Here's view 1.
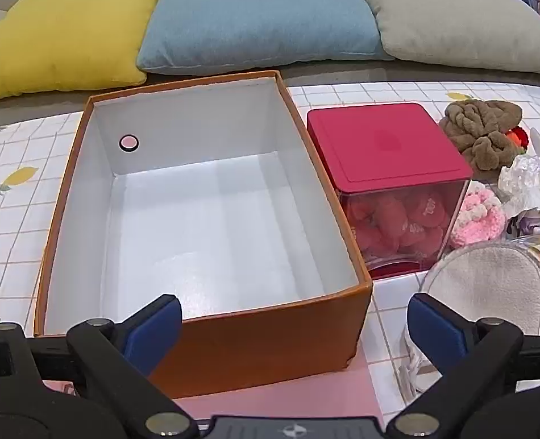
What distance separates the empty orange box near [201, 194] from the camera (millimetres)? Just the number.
472

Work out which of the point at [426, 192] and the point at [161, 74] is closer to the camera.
point at [426, 192]

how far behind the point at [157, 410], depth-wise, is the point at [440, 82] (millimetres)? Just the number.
598

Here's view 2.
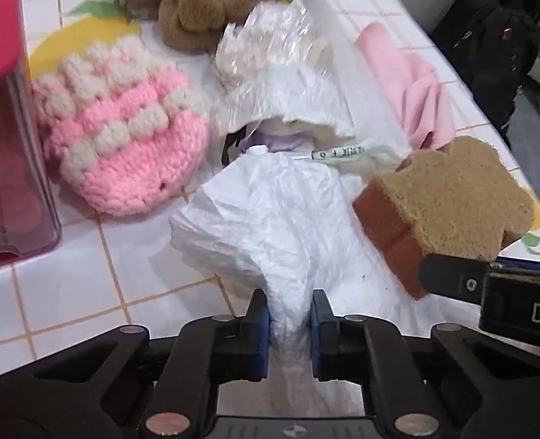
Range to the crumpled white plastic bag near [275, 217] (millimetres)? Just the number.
143

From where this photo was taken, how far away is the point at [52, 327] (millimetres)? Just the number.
171

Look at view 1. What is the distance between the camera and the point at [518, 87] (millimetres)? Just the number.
664

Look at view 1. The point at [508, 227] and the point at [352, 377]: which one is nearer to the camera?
point at [352, 377]

